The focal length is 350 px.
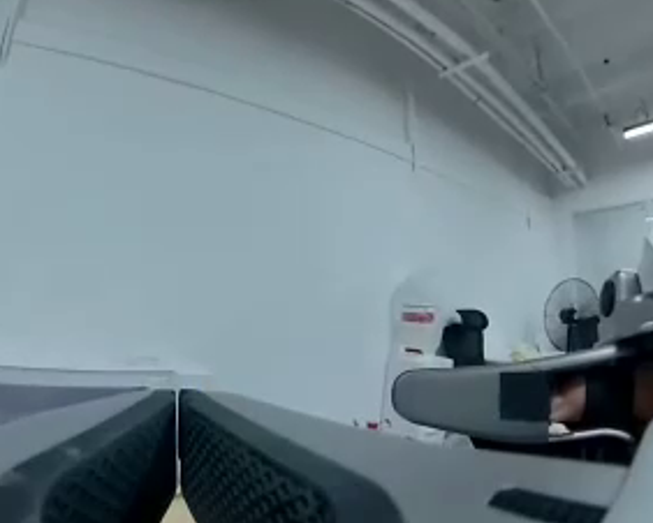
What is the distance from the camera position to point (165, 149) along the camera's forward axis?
1.44 m

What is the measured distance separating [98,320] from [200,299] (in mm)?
479

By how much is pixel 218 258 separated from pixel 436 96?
2847 mm

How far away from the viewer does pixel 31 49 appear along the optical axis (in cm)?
97.8

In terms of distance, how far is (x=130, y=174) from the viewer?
1319mm

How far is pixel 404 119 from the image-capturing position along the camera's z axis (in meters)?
2.89

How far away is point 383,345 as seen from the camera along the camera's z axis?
8.135 feet

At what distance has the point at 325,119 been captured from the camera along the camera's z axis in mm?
2222

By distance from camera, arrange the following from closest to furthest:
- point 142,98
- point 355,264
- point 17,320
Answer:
point 17,320 → point 142,98 → point 355,264

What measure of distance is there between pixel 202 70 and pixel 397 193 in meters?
1.64

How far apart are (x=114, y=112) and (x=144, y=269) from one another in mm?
744

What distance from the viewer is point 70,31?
110.5 cm

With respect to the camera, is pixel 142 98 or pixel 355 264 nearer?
pixel 142 98

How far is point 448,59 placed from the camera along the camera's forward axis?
259.6 cm

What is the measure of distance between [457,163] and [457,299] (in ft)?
4.13

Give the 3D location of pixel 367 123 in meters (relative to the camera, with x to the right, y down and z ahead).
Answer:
(0.330, -0.968, 2.528)

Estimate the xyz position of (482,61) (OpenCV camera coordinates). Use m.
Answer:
(1.319, -1.472, 2.627)

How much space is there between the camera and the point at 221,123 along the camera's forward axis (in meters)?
1.67

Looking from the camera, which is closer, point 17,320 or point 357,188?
point 17,320

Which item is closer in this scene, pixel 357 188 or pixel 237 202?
pixel 237 202

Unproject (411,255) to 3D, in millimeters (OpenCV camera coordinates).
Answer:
(621, -38, 2754)

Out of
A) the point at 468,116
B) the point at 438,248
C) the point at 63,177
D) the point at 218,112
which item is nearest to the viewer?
the point at 63,177

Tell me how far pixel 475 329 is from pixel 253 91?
8.270 ft
